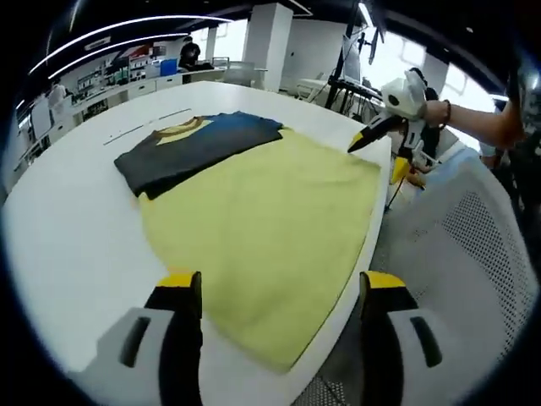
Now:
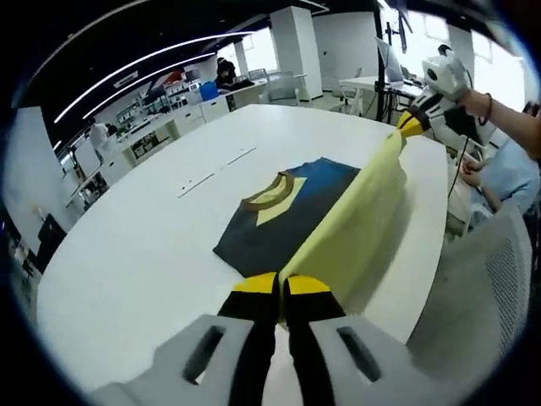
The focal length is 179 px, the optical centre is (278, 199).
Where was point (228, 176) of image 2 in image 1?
[155, 126]
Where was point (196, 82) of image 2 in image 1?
[160, 58]
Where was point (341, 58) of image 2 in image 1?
[307, 62]
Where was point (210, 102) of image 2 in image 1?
[167, 78]
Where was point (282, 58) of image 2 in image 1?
[249, 51]
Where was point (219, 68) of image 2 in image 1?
[184, 48]
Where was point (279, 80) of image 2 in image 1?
[239, 70]
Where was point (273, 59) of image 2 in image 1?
[240, 51]
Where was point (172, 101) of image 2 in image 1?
[132, 75]
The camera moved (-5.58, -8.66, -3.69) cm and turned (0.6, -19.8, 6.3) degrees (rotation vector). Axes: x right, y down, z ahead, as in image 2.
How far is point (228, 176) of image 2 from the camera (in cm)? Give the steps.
Match in image 1: (155, 126)
Lens distortion: too large to triangulate
Estimated depth ≈ 46.7 cm
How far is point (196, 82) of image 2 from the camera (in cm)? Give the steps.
Match in image 1: (160, 58)
Lens distortion: too large to triangulate
Estimated depth ≈ 421.3 cm
